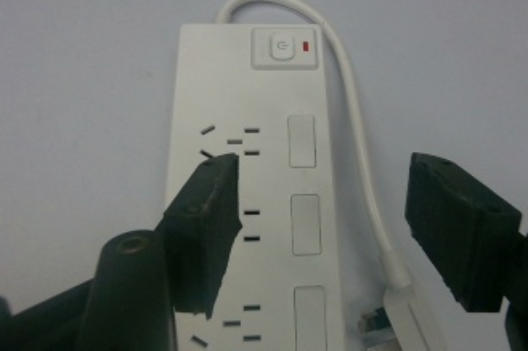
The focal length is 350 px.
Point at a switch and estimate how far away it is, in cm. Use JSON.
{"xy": [305, 202], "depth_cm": 17.5}
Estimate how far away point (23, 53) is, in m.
0.221
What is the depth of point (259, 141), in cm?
18.4
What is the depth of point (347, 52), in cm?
23.3
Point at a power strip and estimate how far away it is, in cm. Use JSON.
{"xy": [251, 100], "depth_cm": 19.2}
